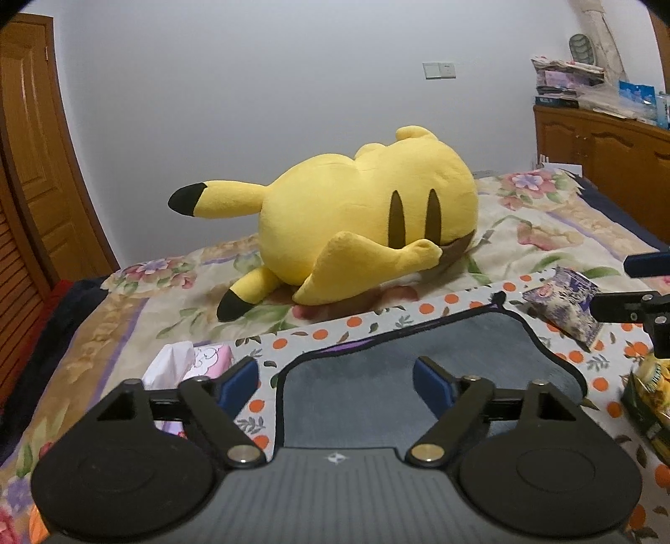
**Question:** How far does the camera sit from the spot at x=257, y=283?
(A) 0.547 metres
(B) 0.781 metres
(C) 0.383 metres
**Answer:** A

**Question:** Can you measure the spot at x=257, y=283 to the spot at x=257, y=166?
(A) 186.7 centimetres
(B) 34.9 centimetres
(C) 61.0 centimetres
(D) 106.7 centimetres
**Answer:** D

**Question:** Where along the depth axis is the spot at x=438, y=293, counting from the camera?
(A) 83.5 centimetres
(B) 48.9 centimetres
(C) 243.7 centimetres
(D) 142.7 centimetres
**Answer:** B

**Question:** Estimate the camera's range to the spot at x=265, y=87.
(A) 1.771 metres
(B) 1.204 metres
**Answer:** B

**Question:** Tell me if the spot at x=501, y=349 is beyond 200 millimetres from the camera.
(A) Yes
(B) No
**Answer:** A

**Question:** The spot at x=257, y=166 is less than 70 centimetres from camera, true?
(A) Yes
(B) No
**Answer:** B

